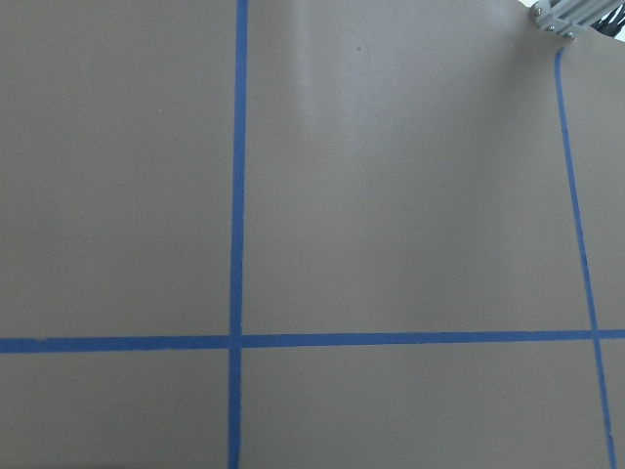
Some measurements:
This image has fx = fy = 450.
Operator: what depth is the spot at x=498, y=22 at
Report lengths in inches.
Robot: 21.3 in
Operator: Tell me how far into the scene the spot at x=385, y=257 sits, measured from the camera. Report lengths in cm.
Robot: 41.9 cm
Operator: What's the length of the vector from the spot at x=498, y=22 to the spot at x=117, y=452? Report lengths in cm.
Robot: 58.4 cm
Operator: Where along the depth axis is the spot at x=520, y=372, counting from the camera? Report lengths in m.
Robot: 0.450 m
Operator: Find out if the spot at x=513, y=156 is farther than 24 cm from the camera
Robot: yes
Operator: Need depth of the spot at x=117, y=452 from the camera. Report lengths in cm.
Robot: 31.1 cm
